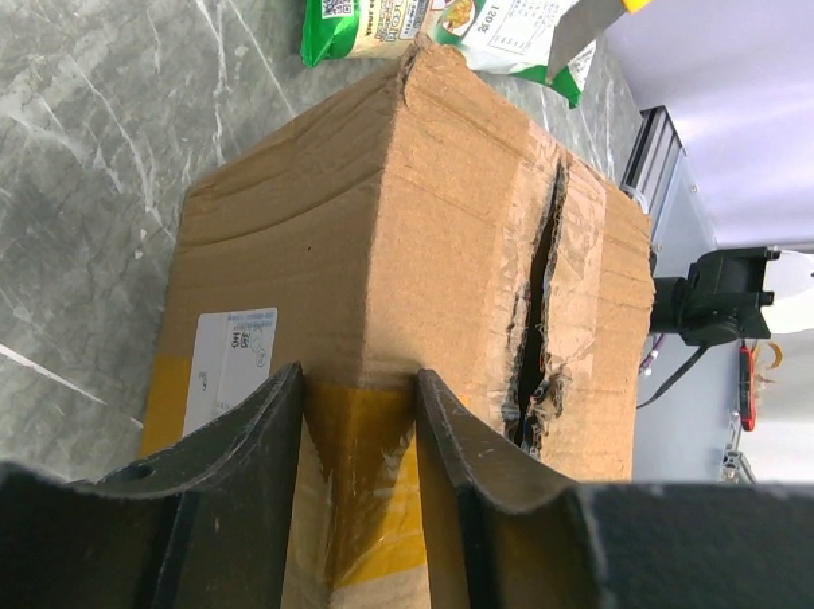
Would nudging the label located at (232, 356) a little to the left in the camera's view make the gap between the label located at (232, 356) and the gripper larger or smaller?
Larger.
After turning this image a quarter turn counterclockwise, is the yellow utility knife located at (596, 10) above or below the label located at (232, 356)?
Above.
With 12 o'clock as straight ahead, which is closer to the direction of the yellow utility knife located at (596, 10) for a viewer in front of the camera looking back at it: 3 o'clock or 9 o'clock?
9 o'clock.
